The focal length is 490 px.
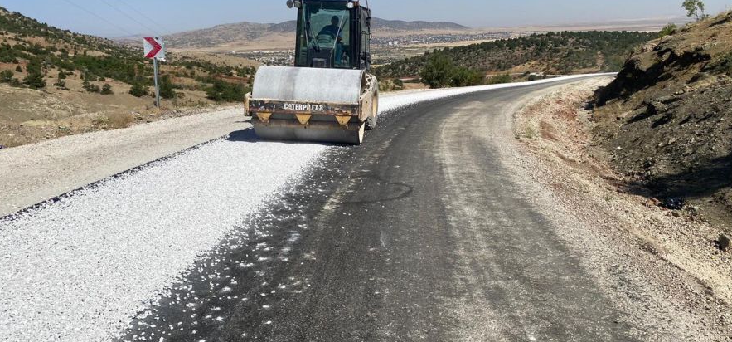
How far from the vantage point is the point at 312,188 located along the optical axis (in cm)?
727

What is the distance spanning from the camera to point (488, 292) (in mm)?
4139

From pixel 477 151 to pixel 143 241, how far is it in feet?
23.6

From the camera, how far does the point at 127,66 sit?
32.3m

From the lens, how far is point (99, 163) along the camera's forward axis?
335 inches

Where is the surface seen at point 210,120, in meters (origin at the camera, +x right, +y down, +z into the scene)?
(-4.43, -1.43, 14.01)

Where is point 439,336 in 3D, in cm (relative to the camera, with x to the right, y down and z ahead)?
(53, 118, 350)

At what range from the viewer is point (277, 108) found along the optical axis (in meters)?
9.79

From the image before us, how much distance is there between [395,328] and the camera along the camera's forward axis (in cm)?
360

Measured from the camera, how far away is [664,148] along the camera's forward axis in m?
10.5

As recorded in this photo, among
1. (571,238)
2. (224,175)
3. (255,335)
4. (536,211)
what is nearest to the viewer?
(255,335)

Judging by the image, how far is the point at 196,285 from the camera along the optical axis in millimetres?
4153

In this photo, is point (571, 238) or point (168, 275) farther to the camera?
point (571, 238)

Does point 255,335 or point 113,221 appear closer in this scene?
point 255,335

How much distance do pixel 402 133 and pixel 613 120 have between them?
303 inches

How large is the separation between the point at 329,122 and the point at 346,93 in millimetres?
670

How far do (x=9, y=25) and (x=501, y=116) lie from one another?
56.5 metres

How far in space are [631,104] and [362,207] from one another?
13.7 metres

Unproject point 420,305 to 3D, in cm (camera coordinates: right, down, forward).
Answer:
(44, 107, 391)

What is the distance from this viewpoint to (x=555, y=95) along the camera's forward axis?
2428 centimetres

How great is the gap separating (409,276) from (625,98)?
1684 centimetres

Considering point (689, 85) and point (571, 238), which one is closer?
point (571, 238)

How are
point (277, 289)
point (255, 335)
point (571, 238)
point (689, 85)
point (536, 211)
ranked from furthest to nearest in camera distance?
point (689, 85) → point (536, 211) → point (571, 238) → point (277, 289) → point (255, 335)
